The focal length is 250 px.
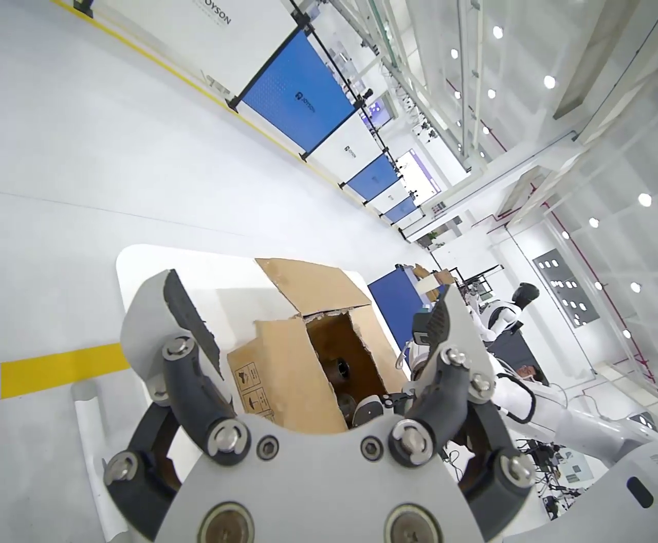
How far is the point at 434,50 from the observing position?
6.214 m

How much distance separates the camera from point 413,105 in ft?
22.171

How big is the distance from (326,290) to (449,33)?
8704 mm

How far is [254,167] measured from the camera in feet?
7.836

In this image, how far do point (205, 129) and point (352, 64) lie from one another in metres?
5.042

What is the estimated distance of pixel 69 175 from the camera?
37.76 inches

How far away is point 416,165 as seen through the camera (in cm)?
733.0

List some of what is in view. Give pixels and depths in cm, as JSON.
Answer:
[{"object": "box", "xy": [284, 370], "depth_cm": 31.9}]

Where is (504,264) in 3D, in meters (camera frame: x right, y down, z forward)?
(5.904, -0.379, 7.666)

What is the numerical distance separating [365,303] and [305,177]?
131.55 inches

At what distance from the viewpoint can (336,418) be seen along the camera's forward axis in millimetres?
308

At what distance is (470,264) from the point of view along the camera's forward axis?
318.64 inches

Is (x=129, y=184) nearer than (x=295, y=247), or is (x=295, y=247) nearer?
(x=129, y=184)

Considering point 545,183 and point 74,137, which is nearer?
point 74,137

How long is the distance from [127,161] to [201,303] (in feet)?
4.331

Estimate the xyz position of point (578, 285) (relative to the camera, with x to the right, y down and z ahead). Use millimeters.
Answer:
(7639, 256, 6765)

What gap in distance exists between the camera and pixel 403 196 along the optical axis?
21.787 ft

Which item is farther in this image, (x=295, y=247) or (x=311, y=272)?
(x=295, y=247)
